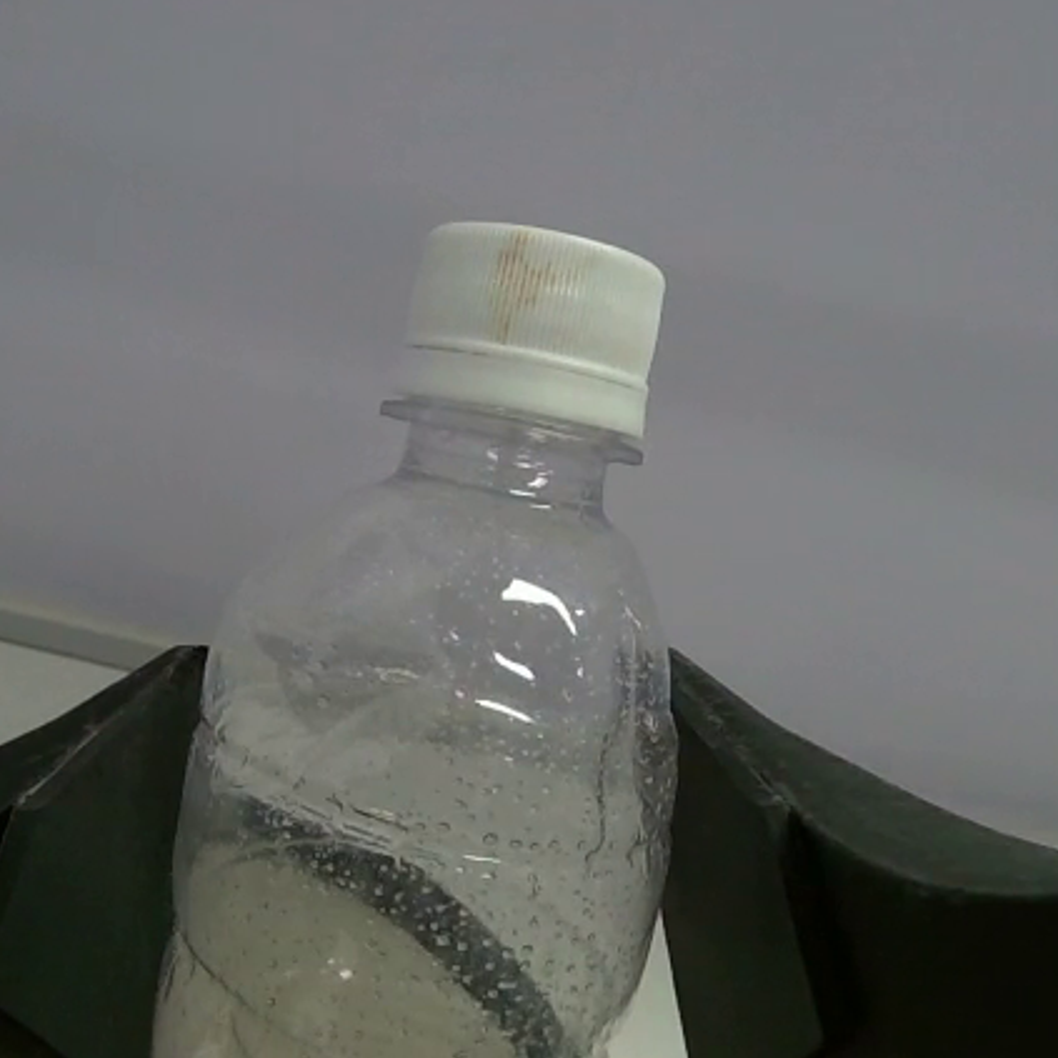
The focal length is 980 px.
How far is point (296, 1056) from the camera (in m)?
0.108
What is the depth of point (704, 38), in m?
0.382
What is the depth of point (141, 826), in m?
0.112
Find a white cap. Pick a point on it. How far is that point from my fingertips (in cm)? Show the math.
Where the fingertips would meet: at (421, 666), depth ≈ 14.9 cm
White cap: at (534, 321), depth ≈ 10.7 cm
Ahead = object depth − fingertip depth = 10.7 − 14.9 = -4.2 cm
Right of the fingertips ≈ 1.4 cm
Down from the fingertips ≈ -4.2 cm
Straight-line distance = √(ahead² + right² + down²) = √((-4.2)² + 1.4² + (-4.2)²) = 6.1 cm
